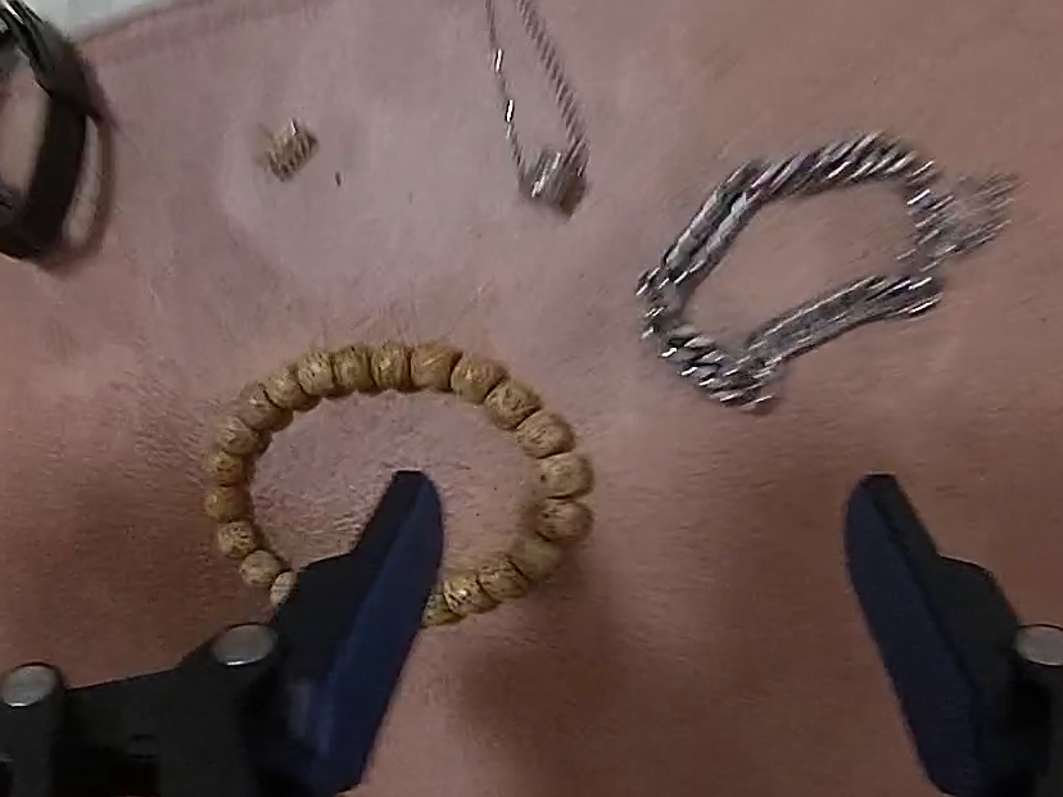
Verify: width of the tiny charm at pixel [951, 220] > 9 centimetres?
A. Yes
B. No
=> B
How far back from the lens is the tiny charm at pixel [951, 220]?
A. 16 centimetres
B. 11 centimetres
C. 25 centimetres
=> A
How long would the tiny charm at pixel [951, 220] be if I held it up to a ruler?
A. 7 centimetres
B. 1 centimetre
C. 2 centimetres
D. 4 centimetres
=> A
